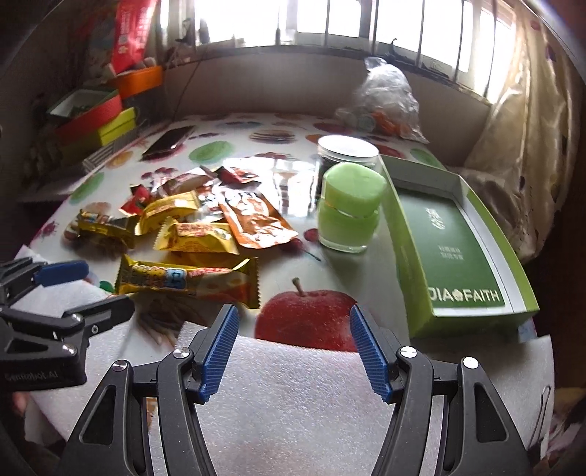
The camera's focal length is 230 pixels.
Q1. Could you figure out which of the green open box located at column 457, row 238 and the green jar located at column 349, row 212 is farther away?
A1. The green open box.

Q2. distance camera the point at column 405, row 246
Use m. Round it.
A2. Around 0.18 meters.

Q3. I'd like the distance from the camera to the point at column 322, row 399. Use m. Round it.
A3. Around 0.11 meters.

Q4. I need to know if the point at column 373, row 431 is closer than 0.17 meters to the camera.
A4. Yes.

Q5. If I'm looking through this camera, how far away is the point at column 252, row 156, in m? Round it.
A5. Around 0.33 meters.

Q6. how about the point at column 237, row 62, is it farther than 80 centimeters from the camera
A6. No.

